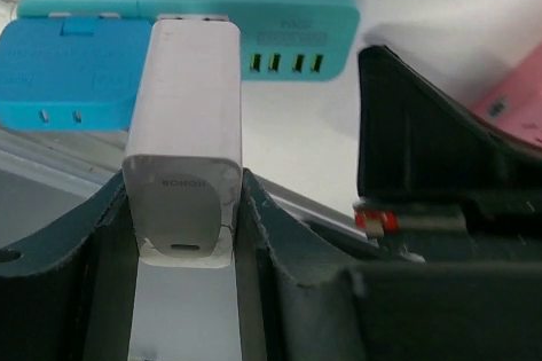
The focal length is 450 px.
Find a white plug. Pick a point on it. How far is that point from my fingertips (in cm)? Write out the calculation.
Where the fingertips would meet: pixel (190, 174), depth ≈ 14.9 cm
White plug: pixel (182, 163), depth ≈ 10.7 cm
Ahead = object depth − fingertip depth = 10.7 − 14.9 = -4.2 cm
Right of the fingertips ≈ 0.0 cm
Down from the fingertips ≈ -0.8 cm
Straight-line distance = √(ahead² + right² + down²) = √((-4.2)² + 0.0² + (-0.8)²) = 4.3 cm
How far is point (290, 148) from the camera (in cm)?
33.1
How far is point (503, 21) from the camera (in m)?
0.248
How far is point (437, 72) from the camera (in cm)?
27.6
